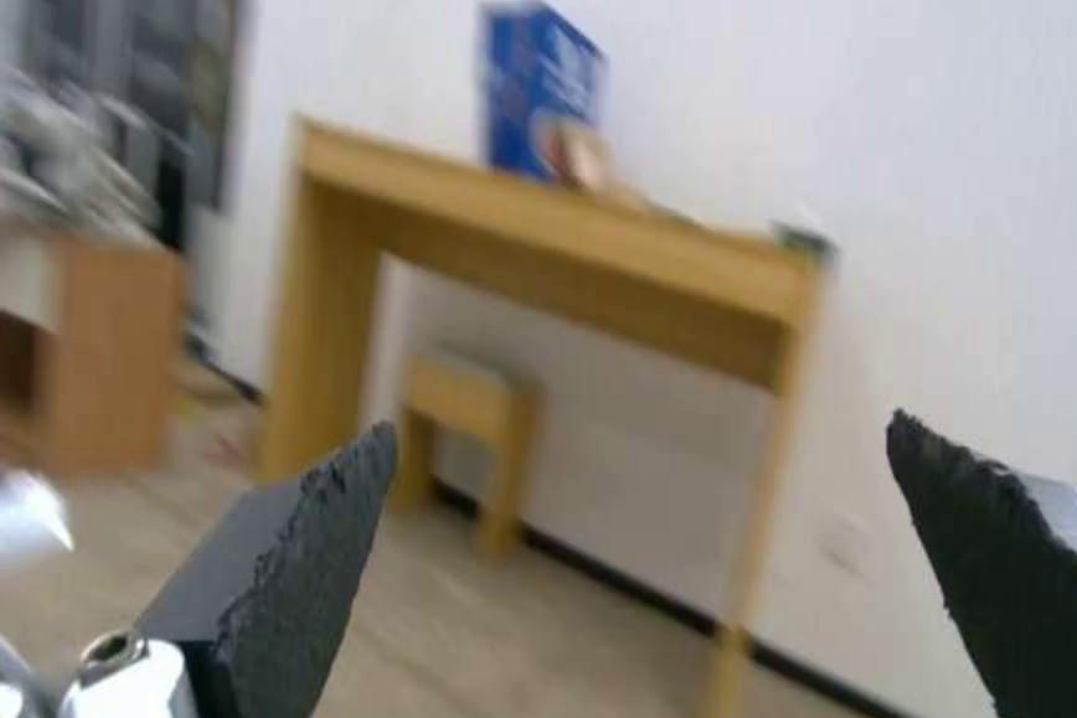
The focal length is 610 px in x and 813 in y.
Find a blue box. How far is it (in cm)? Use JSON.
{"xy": [540, 92], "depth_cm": 144.9}
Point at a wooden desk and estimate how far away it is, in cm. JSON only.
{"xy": [558, 244], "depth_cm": 137.0}
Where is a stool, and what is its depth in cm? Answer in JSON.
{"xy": [473, 427], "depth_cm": 173.1}
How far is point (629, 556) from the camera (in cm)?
186.1
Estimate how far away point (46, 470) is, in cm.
145.9
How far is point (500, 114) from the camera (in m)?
1.49
